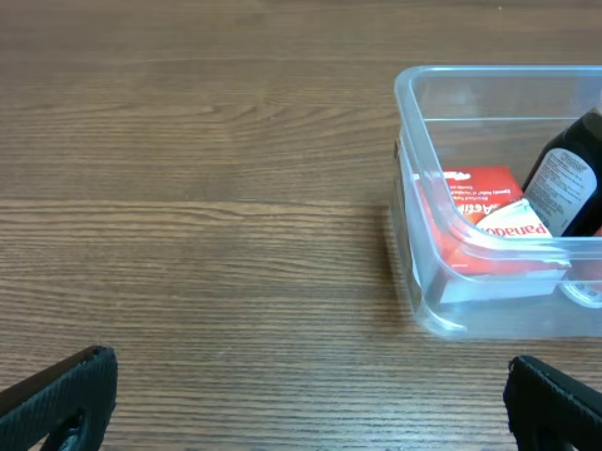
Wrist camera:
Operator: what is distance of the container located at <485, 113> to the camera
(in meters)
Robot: 0.255
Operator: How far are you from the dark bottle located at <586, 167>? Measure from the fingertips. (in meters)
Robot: 0.214
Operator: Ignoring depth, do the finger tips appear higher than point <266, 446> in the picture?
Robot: yes
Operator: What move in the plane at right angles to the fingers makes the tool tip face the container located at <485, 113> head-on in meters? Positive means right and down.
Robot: +0.110, -0.024
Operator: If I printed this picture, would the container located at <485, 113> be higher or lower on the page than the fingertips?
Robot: higher
